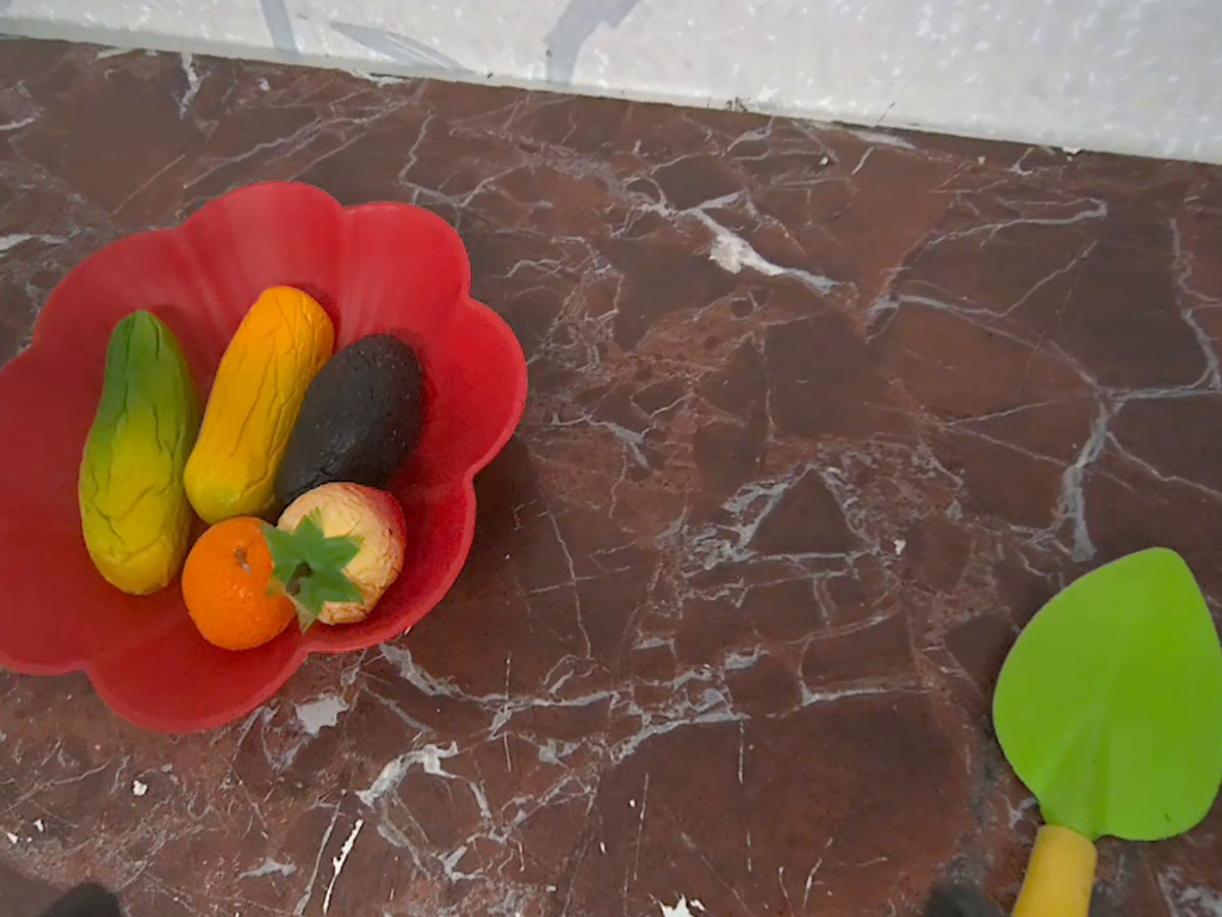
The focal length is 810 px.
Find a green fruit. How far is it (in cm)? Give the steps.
Pixel: (147, 414)
Edges: (128, 591), (149, 313)
Size in the image = sqrt((149 - 128)^2 + (591 - 313)^2) = 279 px
Actual size: about 12.4 cm
Depth = focal length * actual size / size in the image = 810 * 12.4 / 279 = 36.0 cm
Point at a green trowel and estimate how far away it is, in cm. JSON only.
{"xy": [1108, 692], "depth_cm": 29.7}
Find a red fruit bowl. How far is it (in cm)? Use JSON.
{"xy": [377, 260], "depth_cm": 40.4}
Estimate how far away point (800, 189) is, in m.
0.44
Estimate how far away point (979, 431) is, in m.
0.36
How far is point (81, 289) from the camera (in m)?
0.40
